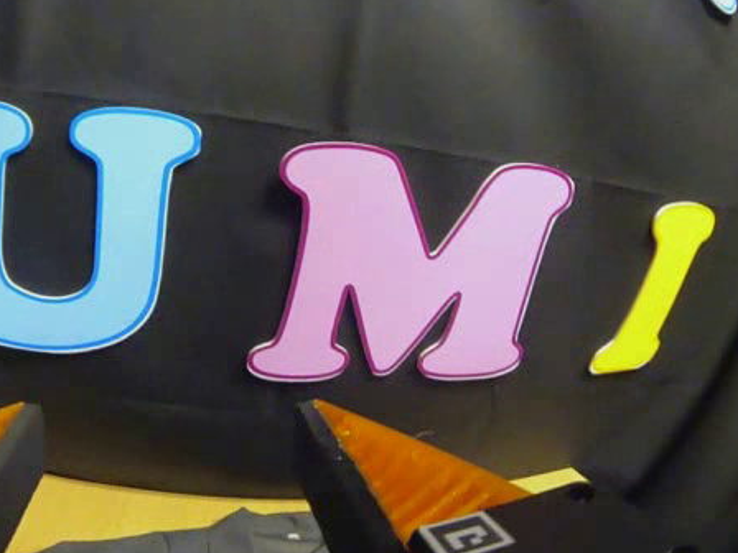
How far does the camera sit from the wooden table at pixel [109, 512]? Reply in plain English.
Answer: Approximately 25.3 inches.
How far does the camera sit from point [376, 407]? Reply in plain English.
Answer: Approximately 25.4 inches.
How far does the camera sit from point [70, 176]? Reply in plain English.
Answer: Approximately 17.0 inches.
